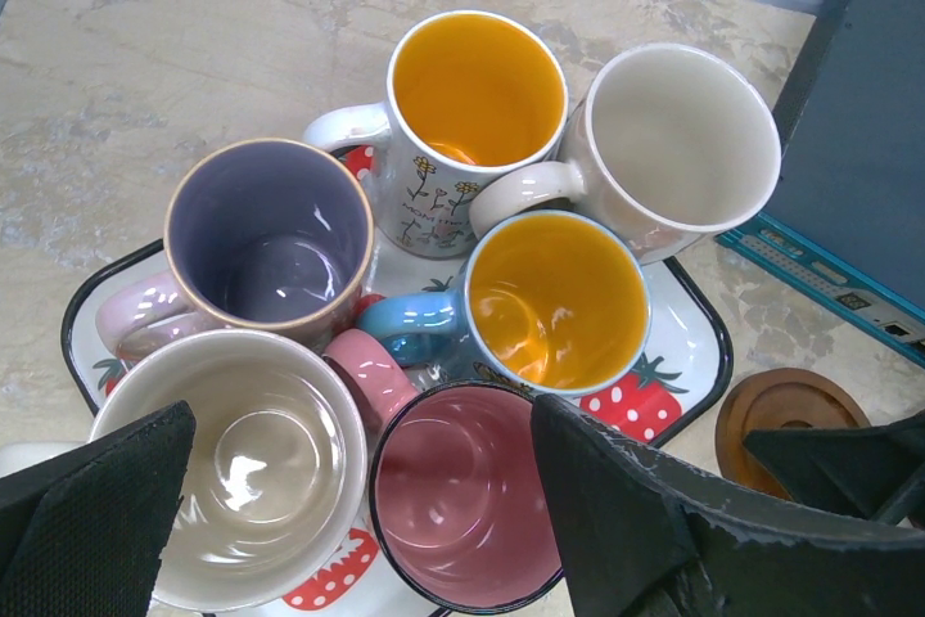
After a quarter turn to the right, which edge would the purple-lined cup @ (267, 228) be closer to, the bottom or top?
Top
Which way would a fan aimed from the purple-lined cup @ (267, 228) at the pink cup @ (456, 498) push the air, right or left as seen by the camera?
Right
